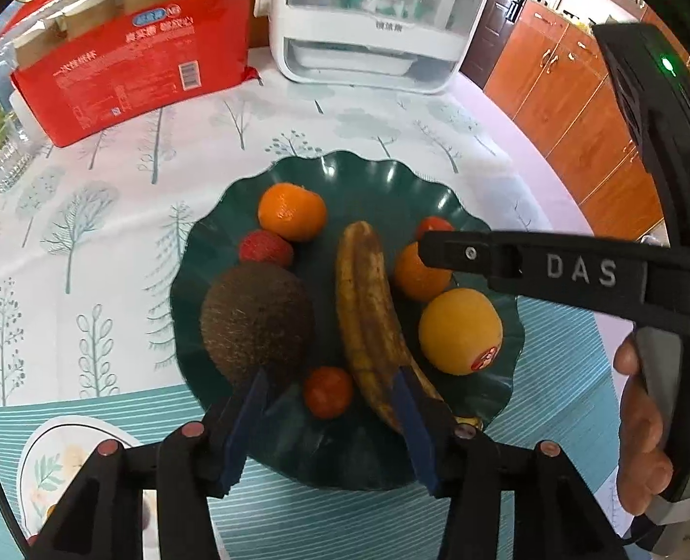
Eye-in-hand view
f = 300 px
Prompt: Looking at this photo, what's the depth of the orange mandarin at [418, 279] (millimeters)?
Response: It's about 183 millimeters away.

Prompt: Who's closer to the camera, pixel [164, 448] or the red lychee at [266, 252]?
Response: Going with pixel [164, 448].

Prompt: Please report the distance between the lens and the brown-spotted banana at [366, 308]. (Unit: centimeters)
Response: Approximately 16.4 centimeters.

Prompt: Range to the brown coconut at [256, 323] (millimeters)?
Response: The camera is 136 millimeters from the brown coconut at [256, 323].

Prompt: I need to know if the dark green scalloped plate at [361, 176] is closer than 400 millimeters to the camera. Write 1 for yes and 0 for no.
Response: 1

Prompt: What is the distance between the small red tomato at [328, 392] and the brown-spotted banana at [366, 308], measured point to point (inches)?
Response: Roughly 2.0 inches in a straight line.

